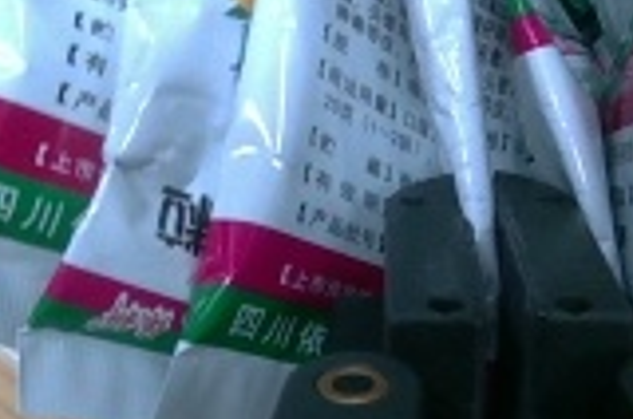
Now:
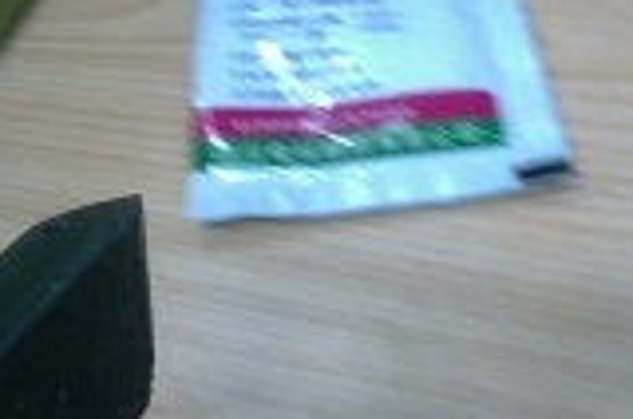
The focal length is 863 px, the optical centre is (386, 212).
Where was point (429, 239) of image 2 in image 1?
out of view
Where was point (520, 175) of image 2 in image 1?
out of view
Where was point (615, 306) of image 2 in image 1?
out of view
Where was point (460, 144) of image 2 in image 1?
out of view
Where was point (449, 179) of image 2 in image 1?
out of view
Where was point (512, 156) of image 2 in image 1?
out of view
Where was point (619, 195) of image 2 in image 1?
out of view
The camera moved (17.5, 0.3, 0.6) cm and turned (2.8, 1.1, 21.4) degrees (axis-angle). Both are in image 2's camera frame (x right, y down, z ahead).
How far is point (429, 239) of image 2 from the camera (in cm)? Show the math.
In image 1: out of view, so can't triangulate
Depth by eye ≈ 15.6 cm
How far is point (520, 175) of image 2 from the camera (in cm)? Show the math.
In image 1: out of view, so can't triangulate
Depth by eye ≈ 15.9 cm
